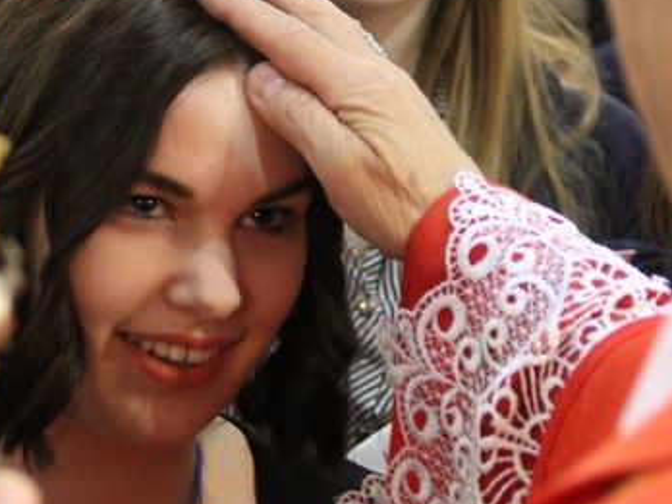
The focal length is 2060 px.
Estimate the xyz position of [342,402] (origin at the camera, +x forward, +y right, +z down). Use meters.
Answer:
(2.39, 0.01, 0.17)

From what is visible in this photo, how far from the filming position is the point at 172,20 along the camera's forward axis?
6.93ft

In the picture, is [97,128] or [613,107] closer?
[97,128]

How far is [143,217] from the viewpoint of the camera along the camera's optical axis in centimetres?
209

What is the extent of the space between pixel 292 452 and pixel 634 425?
1.44 m

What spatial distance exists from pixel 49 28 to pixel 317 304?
1.52ft

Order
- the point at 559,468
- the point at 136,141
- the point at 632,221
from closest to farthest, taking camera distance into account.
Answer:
the point at 559,468 < the point at 136,141 < the point at 632,221

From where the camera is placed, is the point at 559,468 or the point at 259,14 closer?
the point at 559,468

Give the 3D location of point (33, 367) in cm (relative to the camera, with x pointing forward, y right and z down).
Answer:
(204, -30, 11)

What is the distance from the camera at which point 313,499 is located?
92.4 inches

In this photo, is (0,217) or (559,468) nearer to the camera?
(559,468)

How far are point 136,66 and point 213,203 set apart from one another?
159 mm

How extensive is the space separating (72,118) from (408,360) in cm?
46

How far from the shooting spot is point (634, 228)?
3028mm

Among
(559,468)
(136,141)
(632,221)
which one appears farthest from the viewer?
(632,221)

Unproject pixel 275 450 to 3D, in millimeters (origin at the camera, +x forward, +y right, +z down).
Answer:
(2409, -71, 232)

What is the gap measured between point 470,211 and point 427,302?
3.8 inches

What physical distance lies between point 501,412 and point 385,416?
957 millimetres

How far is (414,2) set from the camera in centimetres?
309

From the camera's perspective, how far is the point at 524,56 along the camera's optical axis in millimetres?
3055

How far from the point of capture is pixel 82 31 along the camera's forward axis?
2.12 meters

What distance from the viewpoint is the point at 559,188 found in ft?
9.60

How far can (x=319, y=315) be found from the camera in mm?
2380
